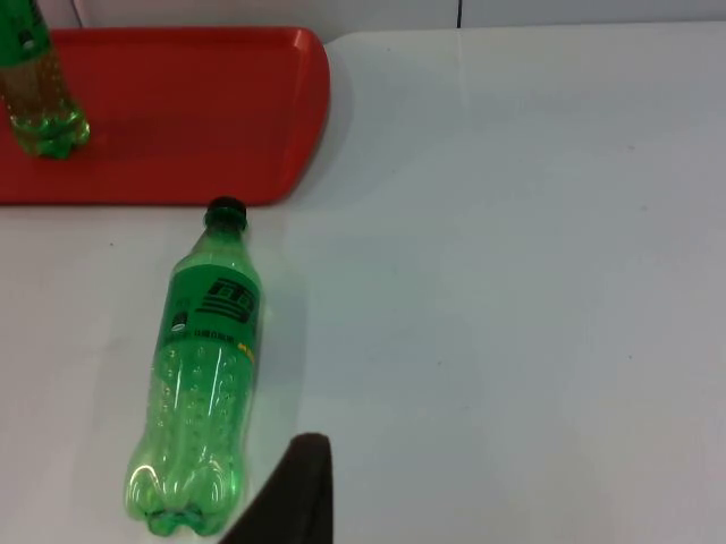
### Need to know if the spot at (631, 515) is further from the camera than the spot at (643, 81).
No.

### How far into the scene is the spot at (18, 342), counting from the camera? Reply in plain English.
Approximately 490 mm.

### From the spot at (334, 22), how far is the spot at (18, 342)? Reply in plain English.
Just about 459 mm.

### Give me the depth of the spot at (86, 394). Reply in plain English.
Close to 461 mm.

